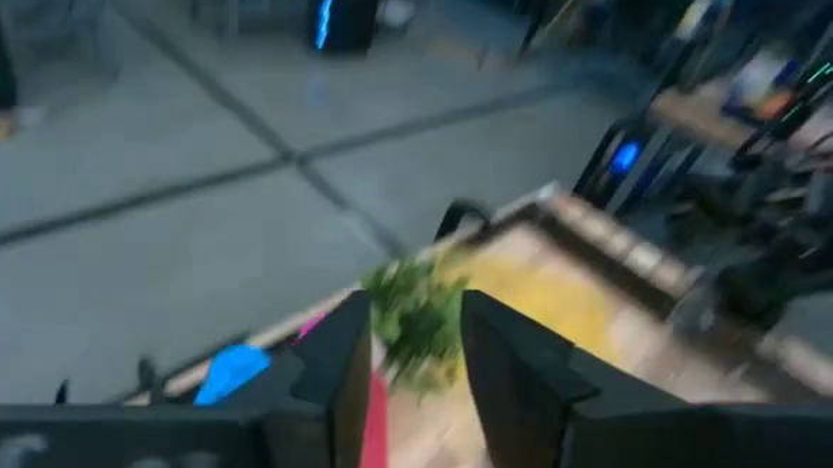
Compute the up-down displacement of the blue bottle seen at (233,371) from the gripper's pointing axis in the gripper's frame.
Down by 15.9 cm.

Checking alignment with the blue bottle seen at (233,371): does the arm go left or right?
Left.

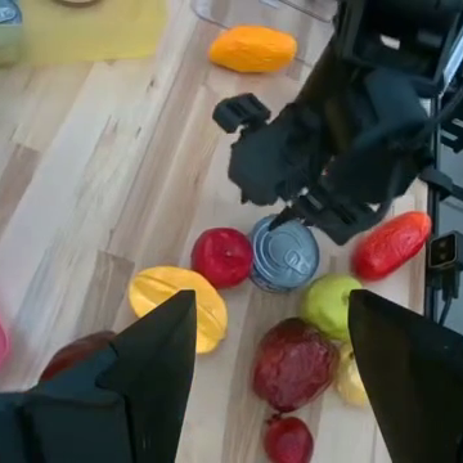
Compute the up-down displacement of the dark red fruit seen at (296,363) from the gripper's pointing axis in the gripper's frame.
Down by 19.1 cm.

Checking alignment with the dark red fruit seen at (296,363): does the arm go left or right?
Right.

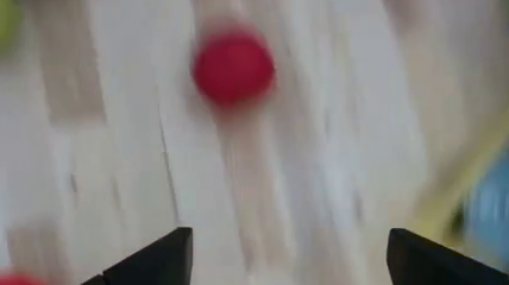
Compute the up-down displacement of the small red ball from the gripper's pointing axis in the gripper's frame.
Up by 3.2 cm.

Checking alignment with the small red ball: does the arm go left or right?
Left.

